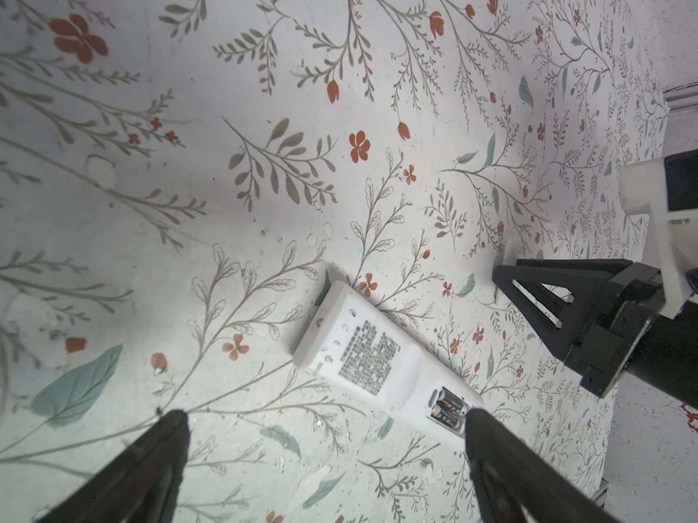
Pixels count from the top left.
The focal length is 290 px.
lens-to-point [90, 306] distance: 106mm.
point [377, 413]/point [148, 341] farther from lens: Point [377, 413].
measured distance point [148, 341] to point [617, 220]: 633mm.
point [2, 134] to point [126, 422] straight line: 108mm.
